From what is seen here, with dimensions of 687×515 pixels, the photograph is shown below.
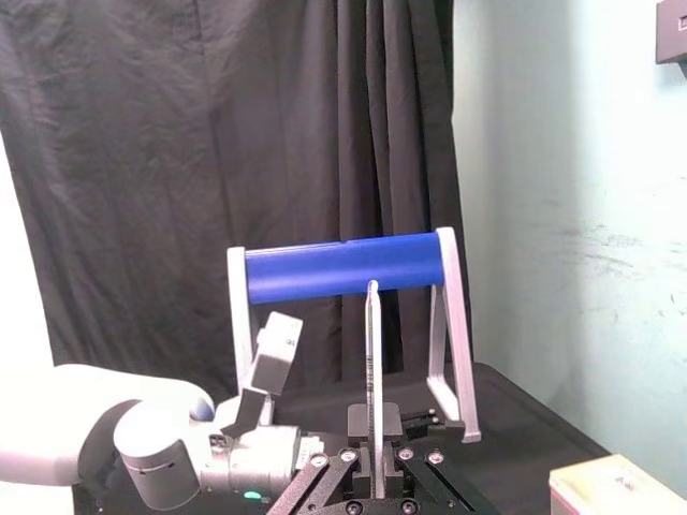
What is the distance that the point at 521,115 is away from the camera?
3.326 ft

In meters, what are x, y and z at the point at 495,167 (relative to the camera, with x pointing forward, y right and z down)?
(1.154, 0.404, -0.264)

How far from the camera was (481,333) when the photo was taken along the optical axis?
137.7 cm

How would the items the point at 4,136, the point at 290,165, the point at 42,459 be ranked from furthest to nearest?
the point at 4,136 → the point at 290,165 → the point at 42,459

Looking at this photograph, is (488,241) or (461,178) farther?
(461,178)

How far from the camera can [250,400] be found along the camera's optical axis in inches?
11.81

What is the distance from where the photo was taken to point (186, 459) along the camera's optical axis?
1.092 ft

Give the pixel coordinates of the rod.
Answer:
(373, 365)

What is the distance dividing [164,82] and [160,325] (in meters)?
0.717

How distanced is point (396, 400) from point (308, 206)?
2.156 feet

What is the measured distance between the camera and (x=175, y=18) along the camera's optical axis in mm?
1163

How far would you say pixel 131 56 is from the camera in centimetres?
119.3

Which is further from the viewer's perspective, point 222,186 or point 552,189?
point 222,186

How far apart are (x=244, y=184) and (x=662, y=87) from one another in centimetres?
96.1

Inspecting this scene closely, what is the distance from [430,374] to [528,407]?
15.4cm

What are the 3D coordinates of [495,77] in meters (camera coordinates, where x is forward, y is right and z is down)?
(1.097, 0.385, -0.488)

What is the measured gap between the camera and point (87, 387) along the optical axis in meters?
0.379

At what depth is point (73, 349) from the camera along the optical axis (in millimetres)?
1345
